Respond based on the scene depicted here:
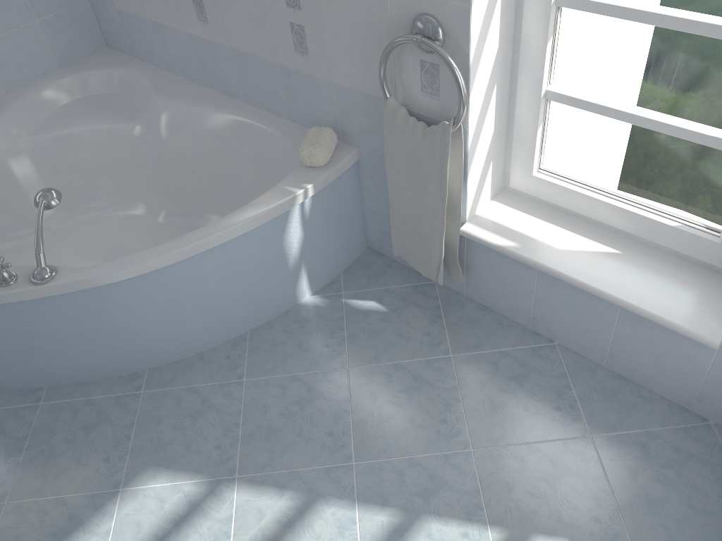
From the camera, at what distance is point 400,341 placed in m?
2.05

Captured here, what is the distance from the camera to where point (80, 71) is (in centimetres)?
274

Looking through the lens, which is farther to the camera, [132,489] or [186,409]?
[186,409]

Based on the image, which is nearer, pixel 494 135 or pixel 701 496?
pixel 701 496

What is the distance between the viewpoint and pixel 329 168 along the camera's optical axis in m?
2.02

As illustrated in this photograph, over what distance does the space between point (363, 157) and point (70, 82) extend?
149 centimetres

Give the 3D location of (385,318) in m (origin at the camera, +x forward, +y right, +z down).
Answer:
(2.13, 0.08, 0.16)

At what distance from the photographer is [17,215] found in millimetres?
2571

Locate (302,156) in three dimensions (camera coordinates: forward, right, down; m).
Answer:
(1.99, -0.19, -0.36)

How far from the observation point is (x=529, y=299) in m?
1.95

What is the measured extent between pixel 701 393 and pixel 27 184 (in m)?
2.54

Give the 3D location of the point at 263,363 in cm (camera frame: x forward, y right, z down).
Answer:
(205, -32, 30)

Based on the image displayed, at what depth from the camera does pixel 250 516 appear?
66.0 inches

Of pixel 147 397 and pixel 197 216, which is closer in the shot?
pixel 147 397

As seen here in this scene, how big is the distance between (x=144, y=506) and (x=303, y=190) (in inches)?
40.1

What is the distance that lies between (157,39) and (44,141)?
618mm

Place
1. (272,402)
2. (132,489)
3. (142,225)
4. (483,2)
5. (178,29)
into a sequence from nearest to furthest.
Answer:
(483,2) < (132,489) < (272,402) < (178,29) < (142,225)

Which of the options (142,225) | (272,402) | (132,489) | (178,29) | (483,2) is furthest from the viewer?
(142,225)

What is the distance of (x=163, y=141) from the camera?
2471mm

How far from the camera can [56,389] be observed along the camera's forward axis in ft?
6.74

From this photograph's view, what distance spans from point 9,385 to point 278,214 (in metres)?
1.06

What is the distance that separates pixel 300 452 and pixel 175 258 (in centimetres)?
67

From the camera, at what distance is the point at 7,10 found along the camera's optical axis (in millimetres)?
2515
